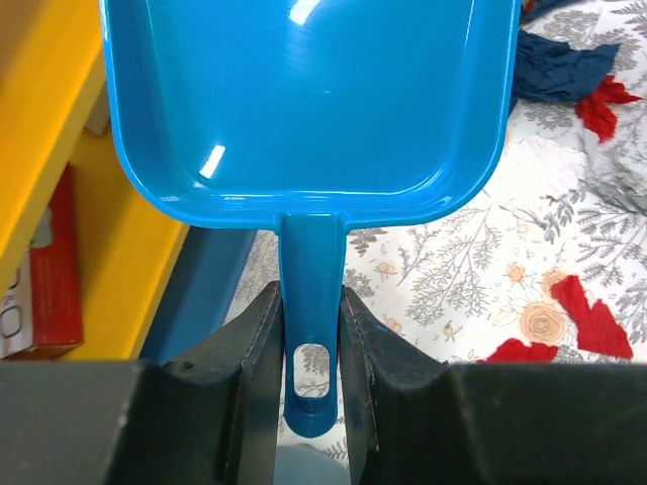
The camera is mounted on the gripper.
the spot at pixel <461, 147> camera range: 12.9 cm
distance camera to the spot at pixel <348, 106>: 13.1 cm
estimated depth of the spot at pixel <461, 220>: 42.9 cm
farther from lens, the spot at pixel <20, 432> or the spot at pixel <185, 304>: the spot at pixel <185, 304>
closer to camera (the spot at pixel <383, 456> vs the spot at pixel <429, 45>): the spot at pixel <383, 456>
